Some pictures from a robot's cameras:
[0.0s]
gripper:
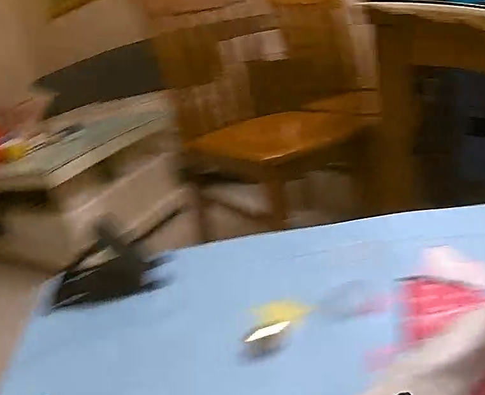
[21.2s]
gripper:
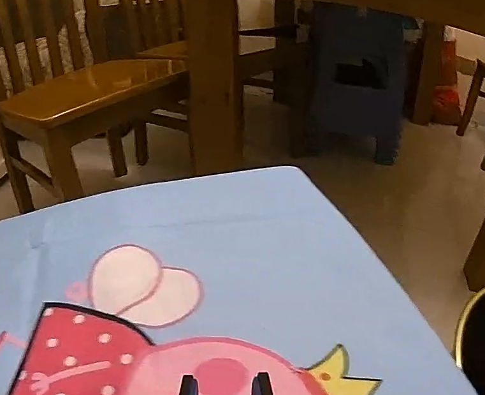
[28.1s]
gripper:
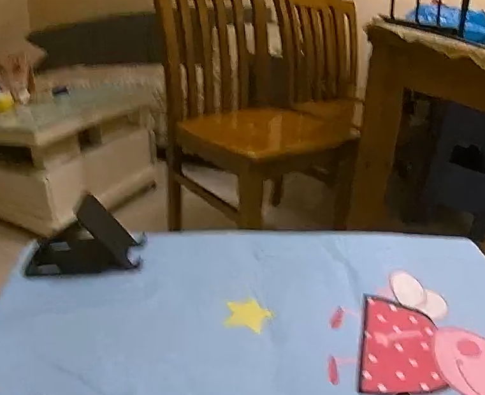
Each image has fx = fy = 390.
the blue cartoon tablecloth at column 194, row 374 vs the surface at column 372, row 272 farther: The surface at column 372, row 272.
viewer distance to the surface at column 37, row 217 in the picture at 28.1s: 129.8 centimetres.
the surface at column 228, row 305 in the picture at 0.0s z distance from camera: 36.4 centimetres.
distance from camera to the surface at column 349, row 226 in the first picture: 45.8 centimetres.
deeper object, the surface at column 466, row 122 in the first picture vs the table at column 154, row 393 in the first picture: The surface at column 466, row 122 in the first picture.
